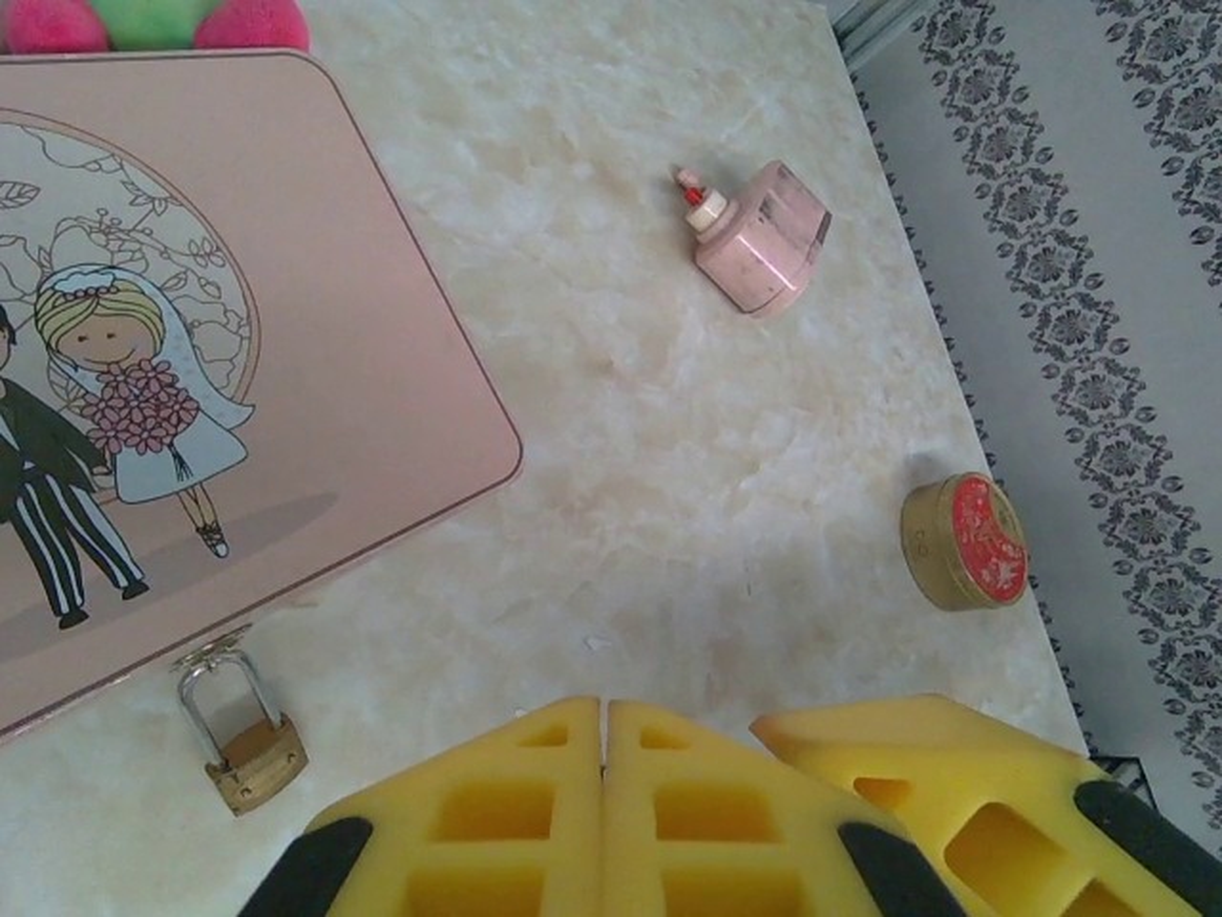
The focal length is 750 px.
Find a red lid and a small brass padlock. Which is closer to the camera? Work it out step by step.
Red lid: pixel (990, 545), depth ≈ 53.2 cm
Small brass padlock: pixel (260, 763), depth ≈ 25.6 cm
Compare the depths: 25.6 < 53.2
Closer: small brass padlock
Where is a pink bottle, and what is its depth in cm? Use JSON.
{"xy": [760, 237], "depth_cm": 45.7}
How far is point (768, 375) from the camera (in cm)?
50.7
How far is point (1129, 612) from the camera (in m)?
0.632
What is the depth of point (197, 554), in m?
0.209
